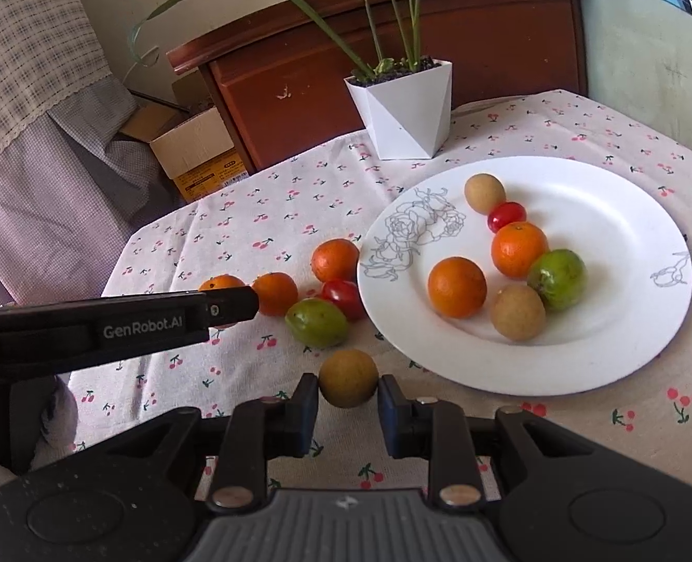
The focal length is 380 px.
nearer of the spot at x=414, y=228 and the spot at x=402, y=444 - The spot at x=402, y=444.
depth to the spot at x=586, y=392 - 0.15 metres.
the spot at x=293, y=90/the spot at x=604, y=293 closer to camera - The spot at x=604, y=293.
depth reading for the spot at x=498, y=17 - 0.34 metres.
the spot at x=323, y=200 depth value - 0.35 metres.
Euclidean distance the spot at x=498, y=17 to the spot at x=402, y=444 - 0.46 metres.
